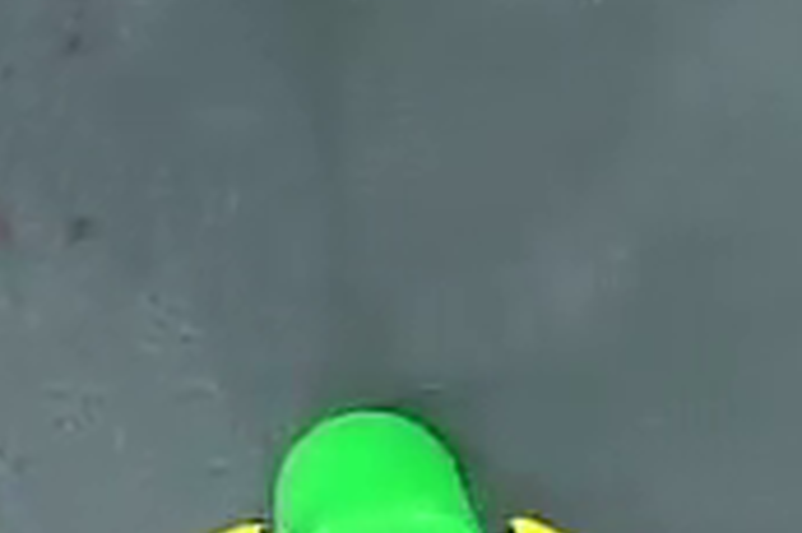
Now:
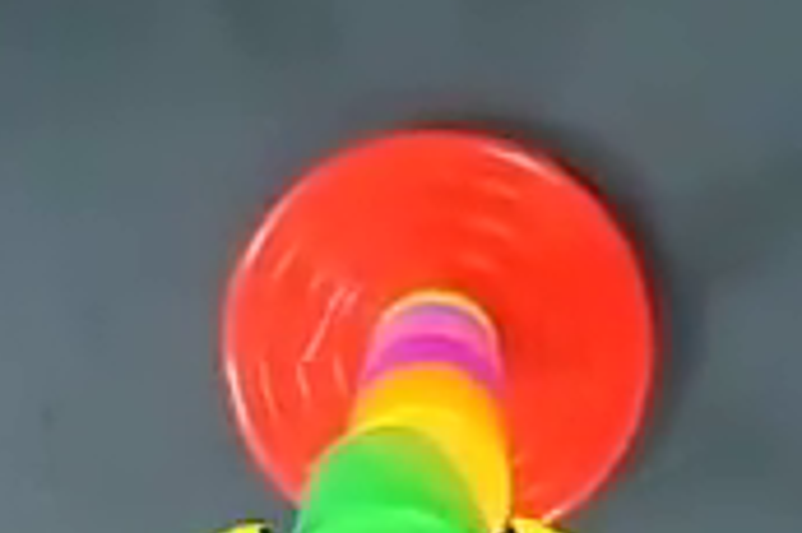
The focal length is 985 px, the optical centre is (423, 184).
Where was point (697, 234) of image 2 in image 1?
out of view
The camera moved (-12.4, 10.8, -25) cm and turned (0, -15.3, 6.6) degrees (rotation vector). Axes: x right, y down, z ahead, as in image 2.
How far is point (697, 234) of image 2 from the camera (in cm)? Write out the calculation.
In image 1: out of view, so can't triangulate
Depth by eye ≈ 38.7 cm
